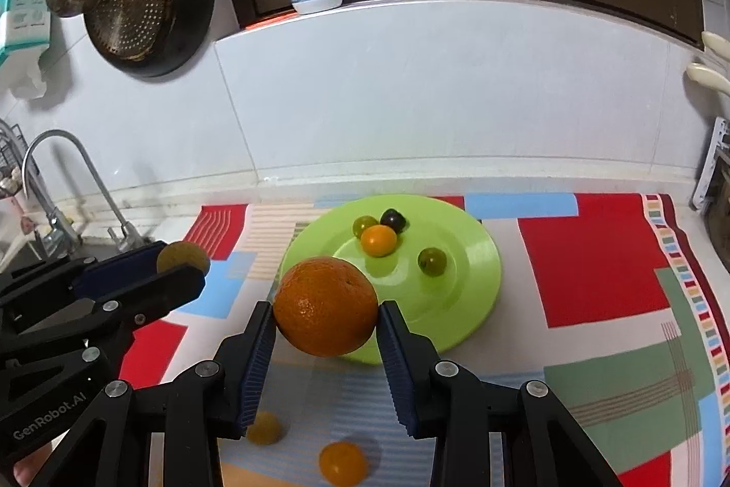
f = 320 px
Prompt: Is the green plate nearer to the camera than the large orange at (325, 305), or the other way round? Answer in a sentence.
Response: Comparing how far the large orange at (325, 305) and the green plate are from the camera, the nearer is the large orange.

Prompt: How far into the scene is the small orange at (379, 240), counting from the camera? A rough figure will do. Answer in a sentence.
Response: The picture puts the small orange at (379, 240) at a depth of 12 inches.

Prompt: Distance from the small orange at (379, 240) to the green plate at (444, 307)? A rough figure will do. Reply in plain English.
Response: Straight-line distance, the green plate at (444, 307) to the small orange at (379, 240): 4 inches.

